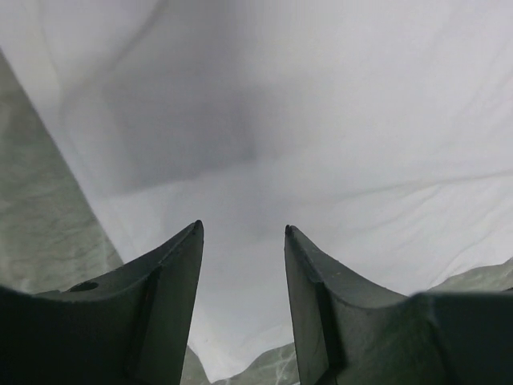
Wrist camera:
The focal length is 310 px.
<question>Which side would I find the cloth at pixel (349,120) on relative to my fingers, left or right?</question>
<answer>Right.</answer>
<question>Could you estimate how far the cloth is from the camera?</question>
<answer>7.5 in.</answer>
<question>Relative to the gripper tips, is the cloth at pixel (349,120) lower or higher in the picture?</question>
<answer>Higher.</answer>
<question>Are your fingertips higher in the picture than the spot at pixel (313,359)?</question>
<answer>Yes.</answer>
